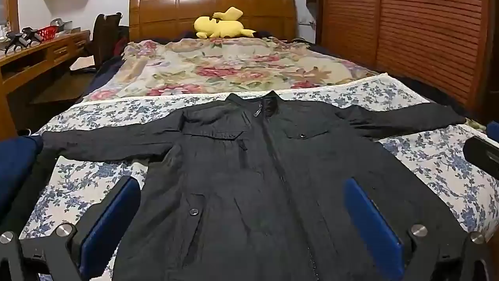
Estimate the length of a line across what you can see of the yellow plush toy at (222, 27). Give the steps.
Physical size ≈ 37.3 cm
Opposite edges: (194, 27), (243, 27)
Size in the image = 243 − 194 = 49 px
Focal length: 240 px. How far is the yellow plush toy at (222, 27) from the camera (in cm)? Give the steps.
Distance from the camera = focal length × physical size ÷ size in the image = 240 × 37.3 ÷ 49 = 182.7 cm
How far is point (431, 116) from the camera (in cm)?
60.3
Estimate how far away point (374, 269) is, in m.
0.23
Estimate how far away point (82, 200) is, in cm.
35.4
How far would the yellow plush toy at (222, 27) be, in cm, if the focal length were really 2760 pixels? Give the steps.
Distance from the camera = focal length × physical size ÷ size in the image = 2760 × 37.3 ÷ 49 = 2101.0 cm
